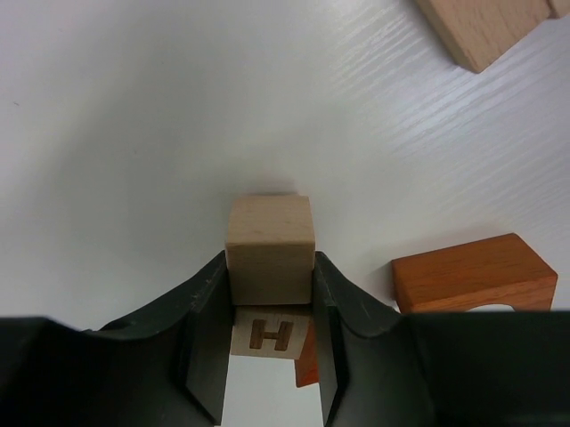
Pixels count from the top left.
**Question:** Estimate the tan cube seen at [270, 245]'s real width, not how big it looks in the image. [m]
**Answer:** roughly 0.029 m

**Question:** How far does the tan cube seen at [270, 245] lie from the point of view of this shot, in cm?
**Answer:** roughly 11.3 cm

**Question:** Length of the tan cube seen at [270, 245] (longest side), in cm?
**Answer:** roughly 4.0 cm

